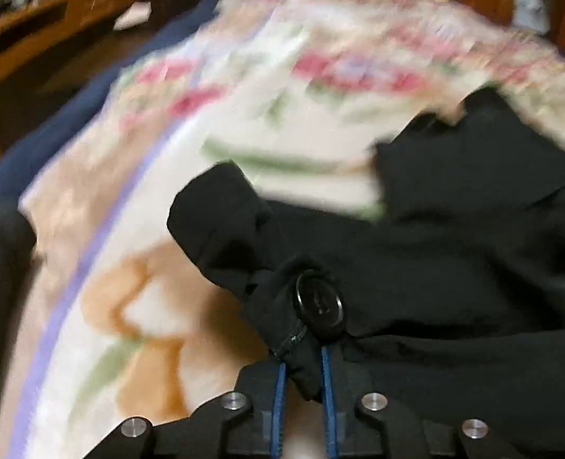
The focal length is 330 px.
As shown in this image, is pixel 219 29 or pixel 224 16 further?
pixel 224 16

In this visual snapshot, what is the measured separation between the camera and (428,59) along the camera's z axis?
50.4 centimetres

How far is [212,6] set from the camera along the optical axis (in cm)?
90.6

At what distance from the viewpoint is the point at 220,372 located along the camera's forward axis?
14.5 cm

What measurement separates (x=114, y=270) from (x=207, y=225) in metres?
0.10

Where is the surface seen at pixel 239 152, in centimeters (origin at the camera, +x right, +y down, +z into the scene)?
(-3.5, -6.3, 26.5)

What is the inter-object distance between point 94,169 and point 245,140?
14.6 cm

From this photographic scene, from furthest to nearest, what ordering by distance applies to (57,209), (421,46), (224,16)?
(224,16), (421,46), (57,209)

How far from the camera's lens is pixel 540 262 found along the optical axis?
0.559ft

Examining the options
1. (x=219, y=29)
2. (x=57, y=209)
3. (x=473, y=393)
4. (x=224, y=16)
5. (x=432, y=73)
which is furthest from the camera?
(x=224, y=16)

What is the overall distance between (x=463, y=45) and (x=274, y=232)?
81.3cm

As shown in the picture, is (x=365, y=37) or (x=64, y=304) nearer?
(x=64, y=304)

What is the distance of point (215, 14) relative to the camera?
2.691 feet

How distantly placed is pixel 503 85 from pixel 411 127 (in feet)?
1.20

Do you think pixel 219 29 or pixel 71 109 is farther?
pixel 219 29

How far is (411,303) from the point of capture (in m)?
0.15

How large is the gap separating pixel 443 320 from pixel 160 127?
1.000 ft

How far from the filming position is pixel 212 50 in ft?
1.77

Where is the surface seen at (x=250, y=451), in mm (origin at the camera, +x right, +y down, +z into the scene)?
(-8, 49, 61)

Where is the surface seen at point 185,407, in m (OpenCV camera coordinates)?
(-0.047, 0.082, 0.132)

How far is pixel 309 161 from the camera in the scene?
254mm

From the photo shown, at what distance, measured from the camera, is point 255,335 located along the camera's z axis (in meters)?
0.16

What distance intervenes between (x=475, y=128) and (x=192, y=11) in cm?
98.5
